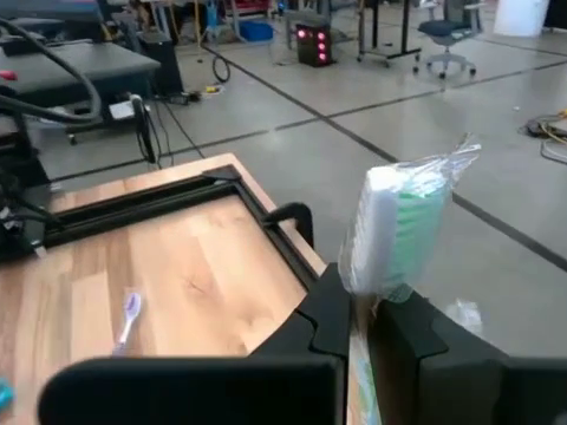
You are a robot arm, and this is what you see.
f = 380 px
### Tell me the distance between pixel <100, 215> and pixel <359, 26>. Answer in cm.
approx 469.3 cm

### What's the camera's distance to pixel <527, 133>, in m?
I'd estimate 2.707 m.

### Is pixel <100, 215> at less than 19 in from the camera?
No

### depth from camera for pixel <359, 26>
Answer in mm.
Pixel <359, 26> sits about 4592 mm away.

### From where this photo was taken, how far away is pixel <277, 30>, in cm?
Its depth is about 609.0 cm.

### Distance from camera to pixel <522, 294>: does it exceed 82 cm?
Yes

